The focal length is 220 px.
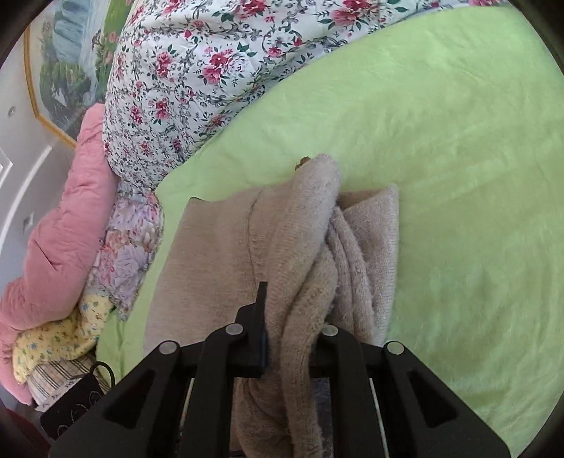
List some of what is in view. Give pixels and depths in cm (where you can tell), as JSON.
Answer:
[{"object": "floral quilt", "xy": [197, 77], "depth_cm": 23.1}, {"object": "pink duvet", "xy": [60, 225]}, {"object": "green sheet", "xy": [458, 158], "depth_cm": 9.9}, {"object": "gold-framed painting", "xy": [60, 70]}]

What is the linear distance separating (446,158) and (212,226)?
0.659ft

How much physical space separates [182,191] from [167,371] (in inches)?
18.94

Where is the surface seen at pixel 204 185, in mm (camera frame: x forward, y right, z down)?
(404, -147, -92)

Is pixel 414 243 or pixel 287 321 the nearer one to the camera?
pixel 287 321

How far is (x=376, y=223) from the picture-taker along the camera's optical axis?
4.67 inches

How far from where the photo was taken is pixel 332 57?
17.2cm

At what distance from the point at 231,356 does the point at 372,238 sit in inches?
3.75

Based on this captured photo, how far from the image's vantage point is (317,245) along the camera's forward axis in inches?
4.07

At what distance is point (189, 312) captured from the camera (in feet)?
0.493

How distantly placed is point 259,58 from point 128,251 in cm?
67.1

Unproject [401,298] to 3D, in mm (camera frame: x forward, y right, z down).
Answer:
(103, 68, 37)

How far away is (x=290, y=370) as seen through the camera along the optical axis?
0.070 meters

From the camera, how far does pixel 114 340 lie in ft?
1.641

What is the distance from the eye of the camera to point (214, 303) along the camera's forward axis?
0.144 metres

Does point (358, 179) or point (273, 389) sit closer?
point (273, 389)

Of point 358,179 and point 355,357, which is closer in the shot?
point 355,357

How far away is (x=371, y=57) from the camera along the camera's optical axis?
0.148 m
